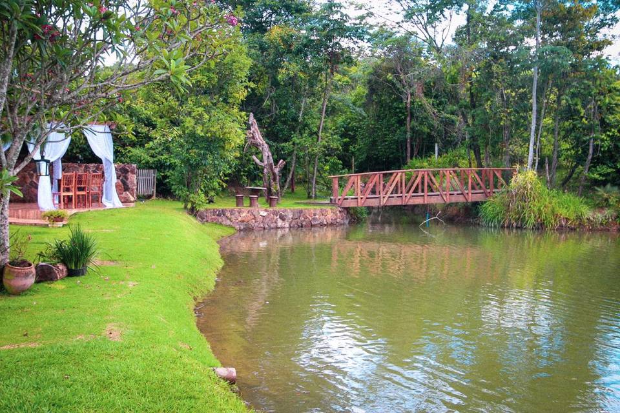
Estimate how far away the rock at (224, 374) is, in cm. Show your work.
Edge pixels: (213, 371), (236, 371)
Real size ≈ 23.6 cm
Size in pixels = 236 - 213 = 23 px
Focal length ≈ 510 px
Depth = focal length × real size / size in pixels = 510 × 23.6 / 23 = 523.3 cm
